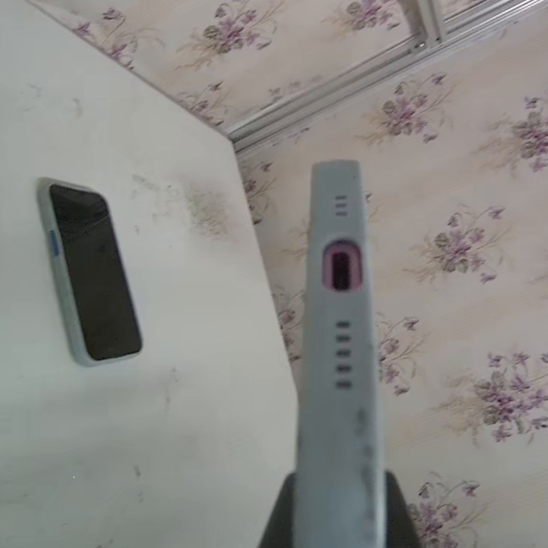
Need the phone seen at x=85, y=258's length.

14.8 cm

